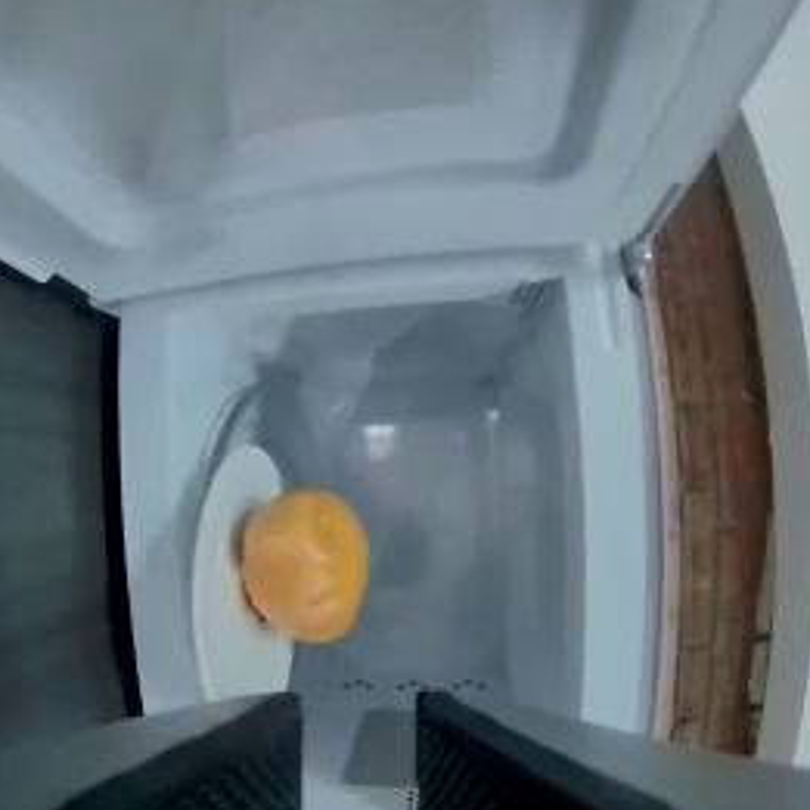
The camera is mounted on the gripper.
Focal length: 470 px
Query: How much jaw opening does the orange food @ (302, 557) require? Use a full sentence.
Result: The orange food @ (302, 557) is roughly 6.3 cm across.
